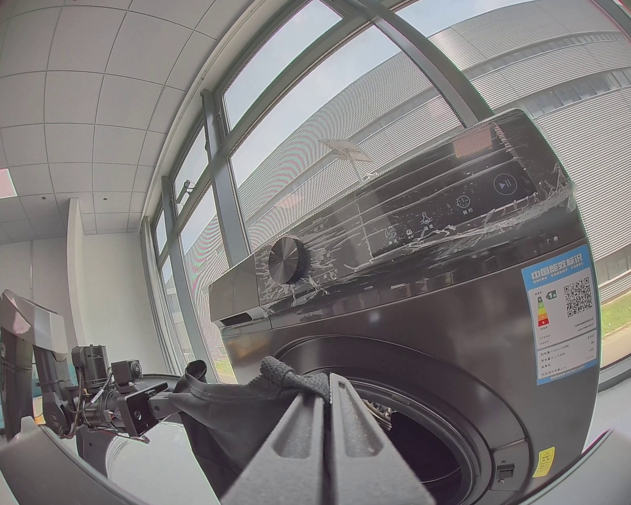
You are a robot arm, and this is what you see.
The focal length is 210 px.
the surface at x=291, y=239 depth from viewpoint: 24.9 centimeters
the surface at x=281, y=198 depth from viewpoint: 127.4 centimeters
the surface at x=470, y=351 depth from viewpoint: 14.2 centimeters
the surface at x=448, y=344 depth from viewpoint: 15.3 centimeters
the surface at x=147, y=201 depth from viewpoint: 279.7 centimeters
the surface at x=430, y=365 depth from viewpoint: 16.7 centimeters
